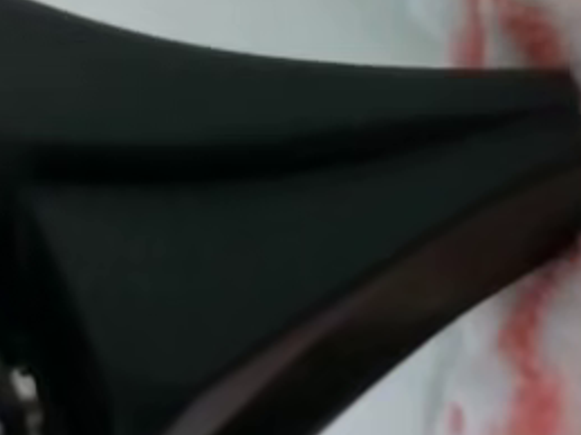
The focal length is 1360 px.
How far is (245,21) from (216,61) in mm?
74

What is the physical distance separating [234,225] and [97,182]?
0.44 inches

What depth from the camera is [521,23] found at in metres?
0.142

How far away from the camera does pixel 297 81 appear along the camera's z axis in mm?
119

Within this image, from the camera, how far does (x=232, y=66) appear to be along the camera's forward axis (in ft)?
0.388

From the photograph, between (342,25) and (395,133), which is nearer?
(395,133)

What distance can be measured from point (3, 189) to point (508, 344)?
2.61 inches

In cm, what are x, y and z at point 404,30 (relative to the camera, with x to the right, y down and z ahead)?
(1.5, -2.5, 17.9)

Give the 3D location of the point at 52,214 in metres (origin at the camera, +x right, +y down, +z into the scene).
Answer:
(-0.018, 0.000, 0.104)

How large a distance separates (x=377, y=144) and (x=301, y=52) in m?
0.068

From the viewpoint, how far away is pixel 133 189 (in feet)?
0.354

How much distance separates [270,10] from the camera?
0.188m

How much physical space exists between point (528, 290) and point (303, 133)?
0.043 metres

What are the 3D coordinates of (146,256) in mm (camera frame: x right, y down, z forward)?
(-11, 3, 103)

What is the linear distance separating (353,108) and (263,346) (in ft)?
0.091

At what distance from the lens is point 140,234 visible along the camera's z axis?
0.105m

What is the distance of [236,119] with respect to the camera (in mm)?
114

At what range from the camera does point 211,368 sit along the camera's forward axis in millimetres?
98

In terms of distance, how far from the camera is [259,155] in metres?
0.114
